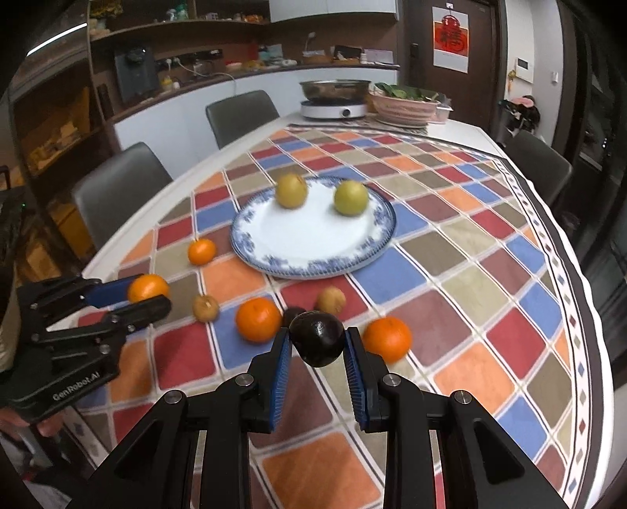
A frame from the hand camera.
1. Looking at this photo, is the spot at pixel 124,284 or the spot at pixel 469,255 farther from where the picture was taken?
spot at pixel 469,255
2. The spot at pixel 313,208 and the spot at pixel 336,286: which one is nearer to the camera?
spot at pixel 336,286
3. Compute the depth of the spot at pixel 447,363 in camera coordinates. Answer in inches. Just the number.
7.0
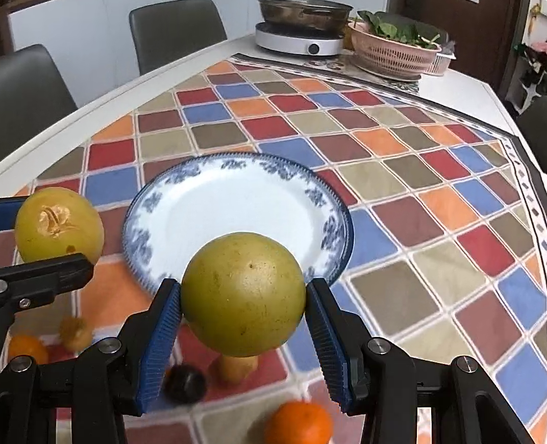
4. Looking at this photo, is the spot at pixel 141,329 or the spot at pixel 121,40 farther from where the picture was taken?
spot at pixel 121,40
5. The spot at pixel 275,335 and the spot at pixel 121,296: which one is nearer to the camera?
spot at pixel 275,335
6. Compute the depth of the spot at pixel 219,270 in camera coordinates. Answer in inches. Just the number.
4.2
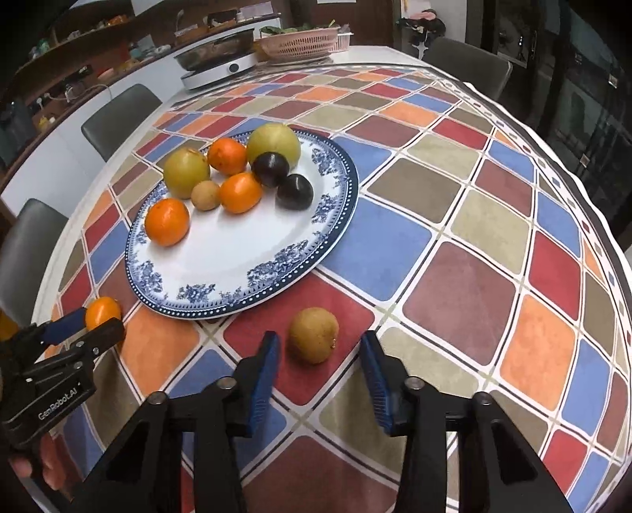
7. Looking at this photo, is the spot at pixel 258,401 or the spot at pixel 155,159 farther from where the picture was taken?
spot at pixel 155,159
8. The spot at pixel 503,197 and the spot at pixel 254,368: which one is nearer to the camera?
spot at pixel 254,368
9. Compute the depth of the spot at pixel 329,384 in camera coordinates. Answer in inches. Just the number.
4.7
